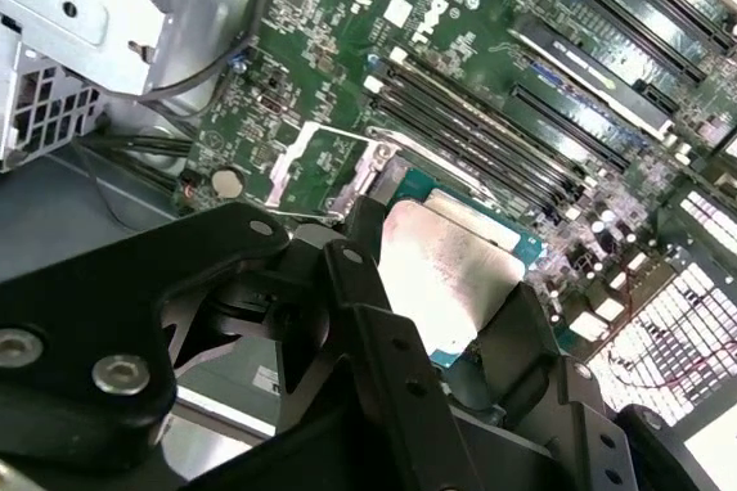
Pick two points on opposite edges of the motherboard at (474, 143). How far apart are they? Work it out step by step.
Physical size ≈ 33.5 cm
Edges: (194, 143), (720, 143)
Apparent size = 720 − 194 = 526 px
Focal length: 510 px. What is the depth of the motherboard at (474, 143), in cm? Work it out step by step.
Distance = focal length × physical size / apparent size = 510 × 33.5 / 526 = 32.5 cm
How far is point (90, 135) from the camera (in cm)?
32.9
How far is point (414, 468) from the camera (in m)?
0.066
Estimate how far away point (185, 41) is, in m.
0.308
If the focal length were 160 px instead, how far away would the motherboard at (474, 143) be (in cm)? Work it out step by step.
Distance = focal length × physical size / apparent size = 160 × 33.5 / 526 = 10.2 cm
